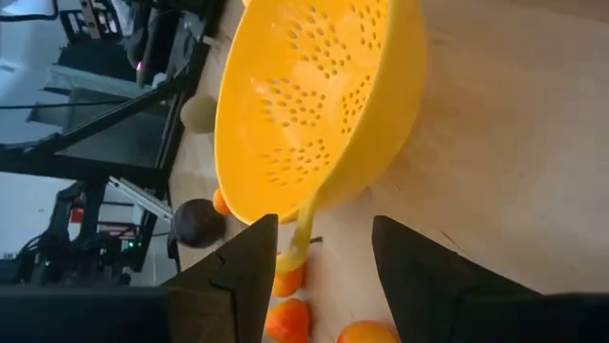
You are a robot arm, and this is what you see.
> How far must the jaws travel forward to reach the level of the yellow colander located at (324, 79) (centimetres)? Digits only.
12.8
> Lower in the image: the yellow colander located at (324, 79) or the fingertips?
the fingertips
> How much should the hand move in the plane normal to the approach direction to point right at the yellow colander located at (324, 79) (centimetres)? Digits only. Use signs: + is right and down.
(0.5, -4.2)
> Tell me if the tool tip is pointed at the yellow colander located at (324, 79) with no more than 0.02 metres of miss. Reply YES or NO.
NO
